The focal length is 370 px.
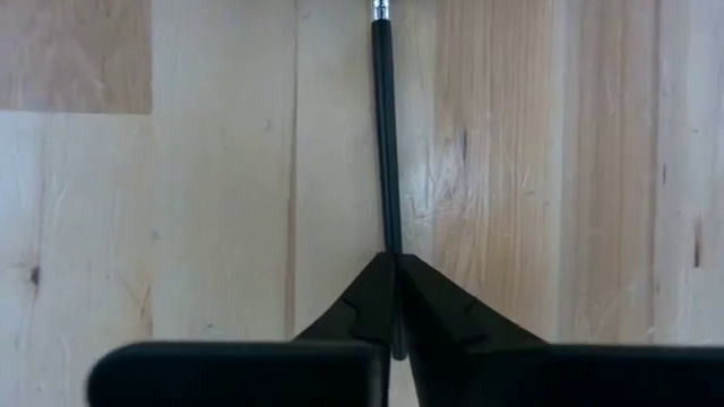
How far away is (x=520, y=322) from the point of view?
0.399 feet

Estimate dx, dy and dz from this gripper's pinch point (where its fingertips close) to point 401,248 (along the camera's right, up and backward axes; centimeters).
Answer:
(0.2, 0.5, -0.8)

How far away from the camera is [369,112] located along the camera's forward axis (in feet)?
0.379

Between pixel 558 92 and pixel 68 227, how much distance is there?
16.0 centimetres

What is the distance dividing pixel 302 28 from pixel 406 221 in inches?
2.68

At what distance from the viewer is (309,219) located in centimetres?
11.5

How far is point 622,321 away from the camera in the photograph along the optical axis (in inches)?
4.90

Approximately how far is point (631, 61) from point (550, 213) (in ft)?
0.190

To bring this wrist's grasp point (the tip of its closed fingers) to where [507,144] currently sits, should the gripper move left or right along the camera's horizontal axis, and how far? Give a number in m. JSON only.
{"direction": "right", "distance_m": 0.037}

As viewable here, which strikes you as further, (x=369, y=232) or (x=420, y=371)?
(x=369, y=232)

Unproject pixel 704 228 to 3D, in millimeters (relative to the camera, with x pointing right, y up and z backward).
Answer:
(118, -8, -126)

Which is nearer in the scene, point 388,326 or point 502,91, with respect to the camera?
point 388,326

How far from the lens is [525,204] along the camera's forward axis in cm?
12.0

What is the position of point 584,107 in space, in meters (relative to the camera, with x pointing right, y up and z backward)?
(0.074, 0.032, -0.121)

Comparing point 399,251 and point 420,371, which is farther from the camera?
point 399,251

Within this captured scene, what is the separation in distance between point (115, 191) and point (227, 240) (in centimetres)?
3.6

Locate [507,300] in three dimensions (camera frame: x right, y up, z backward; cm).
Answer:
(4.8, -3.1, -12.1)

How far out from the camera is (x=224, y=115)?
0.368ft

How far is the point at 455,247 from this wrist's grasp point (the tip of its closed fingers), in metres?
0.022

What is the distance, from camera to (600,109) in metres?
0.121

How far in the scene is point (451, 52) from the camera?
11.7cm

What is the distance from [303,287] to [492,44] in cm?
9.9

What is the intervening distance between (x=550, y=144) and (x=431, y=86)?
1.73 inches

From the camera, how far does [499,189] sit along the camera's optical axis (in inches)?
4.71

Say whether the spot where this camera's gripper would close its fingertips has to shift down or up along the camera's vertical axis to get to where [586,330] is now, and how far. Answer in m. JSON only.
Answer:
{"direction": "down", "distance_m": 0.024}
